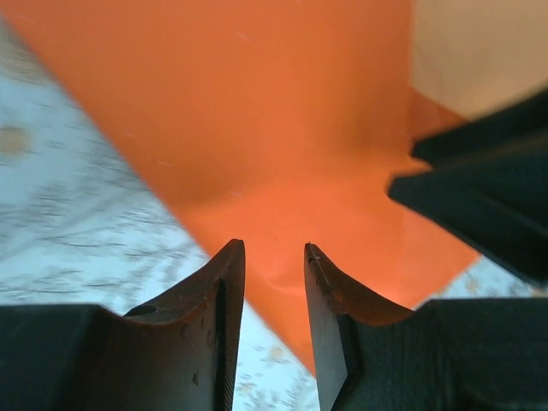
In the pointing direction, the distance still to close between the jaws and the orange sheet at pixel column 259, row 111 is 10.9 centimeters.
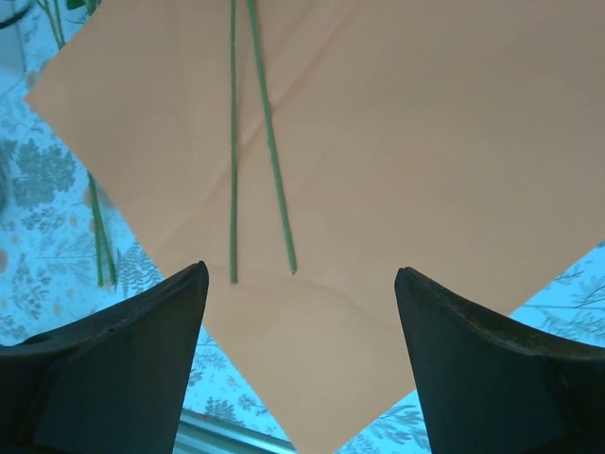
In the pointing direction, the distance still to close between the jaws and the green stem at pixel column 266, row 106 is 24.9 centimeters.
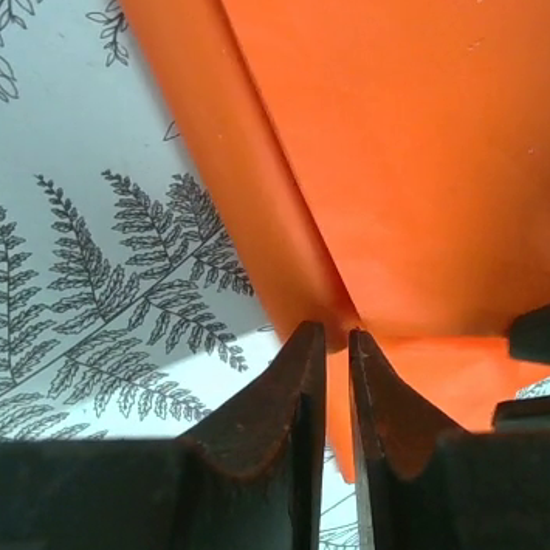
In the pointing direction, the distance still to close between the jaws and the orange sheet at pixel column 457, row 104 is 4.3 centimeters.
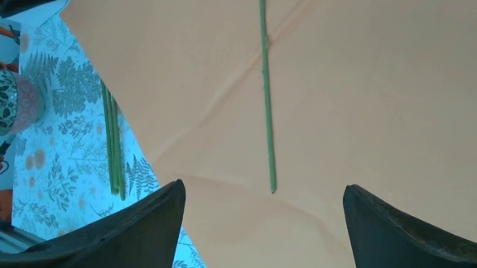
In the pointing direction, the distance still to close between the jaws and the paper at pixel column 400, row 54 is 17.0 centimeters.
